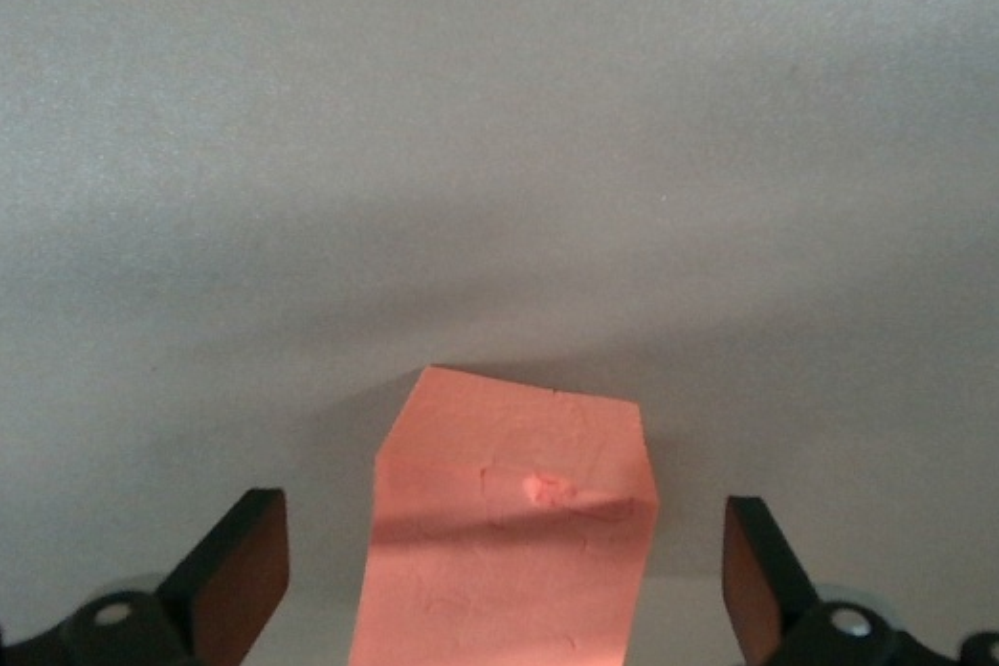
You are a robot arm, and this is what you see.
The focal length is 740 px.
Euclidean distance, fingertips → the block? Distance is 0.5 centimetres.
